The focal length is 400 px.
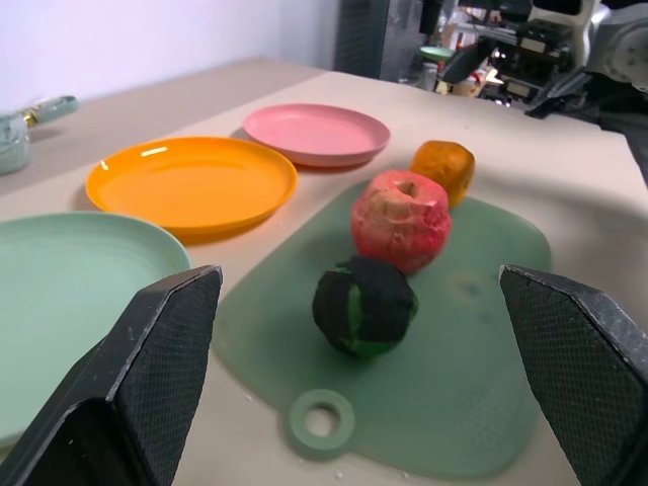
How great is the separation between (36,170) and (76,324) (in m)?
0.253

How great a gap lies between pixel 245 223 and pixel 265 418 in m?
0.171

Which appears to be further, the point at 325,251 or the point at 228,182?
the point at 228,182

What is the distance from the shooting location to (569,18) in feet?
1.056

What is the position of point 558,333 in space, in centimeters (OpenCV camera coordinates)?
(4.6, 1.7, 7.7)

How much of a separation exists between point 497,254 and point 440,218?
0.097 metres

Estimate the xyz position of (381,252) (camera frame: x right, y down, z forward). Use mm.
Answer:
(41, 5, 286)

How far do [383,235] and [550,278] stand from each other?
0.198 m

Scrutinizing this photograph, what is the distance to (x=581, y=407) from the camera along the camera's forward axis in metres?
0.071

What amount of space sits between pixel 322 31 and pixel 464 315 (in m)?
1.157

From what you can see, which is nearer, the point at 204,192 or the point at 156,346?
the point at 156,346

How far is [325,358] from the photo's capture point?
24.0cm

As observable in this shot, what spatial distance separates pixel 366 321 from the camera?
0.691ft

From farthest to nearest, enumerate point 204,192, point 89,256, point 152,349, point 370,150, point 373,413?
point 370,150, point 204,192, point 89,256, point 373,413, point 152,349

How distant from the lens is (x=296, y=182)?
0.393 m

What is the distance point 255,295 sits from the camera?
0.280 metres

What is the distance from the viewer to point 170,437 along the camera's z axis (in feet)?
0.230

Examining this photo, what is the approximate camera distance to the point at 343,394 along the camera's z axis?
220 mm

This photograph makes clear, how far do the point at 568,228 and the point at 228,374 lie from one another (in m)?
0.363

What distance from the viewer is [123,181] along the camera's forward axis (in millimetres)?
390

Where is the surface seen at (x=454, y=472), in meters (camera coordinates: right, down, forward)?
(0.063, 0.110, 0.191)

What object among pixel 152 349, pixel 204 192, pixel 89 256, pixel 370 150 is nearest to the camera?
pixel 152 349
